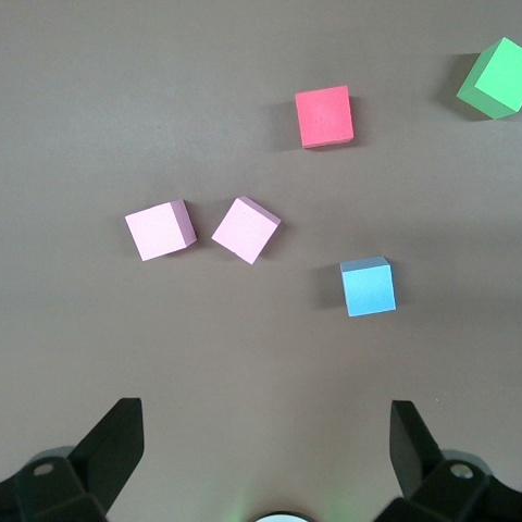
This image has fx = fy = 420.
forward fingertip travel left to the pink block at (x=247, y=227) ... 36.4 cm
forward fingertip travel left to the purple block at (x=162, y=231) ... 36.6 cm
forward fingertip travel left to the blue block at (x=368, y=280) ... 36.9 cm
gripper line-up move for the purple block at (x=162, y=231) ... 15.2 cm to the left, 7.3 cm up
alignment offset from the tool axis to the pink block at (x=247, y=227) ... 4.6 cm to the left, 7.7 cm up
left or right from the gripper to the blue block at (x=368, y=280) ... right
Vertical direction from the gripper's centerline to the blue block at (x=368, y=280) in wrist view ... up
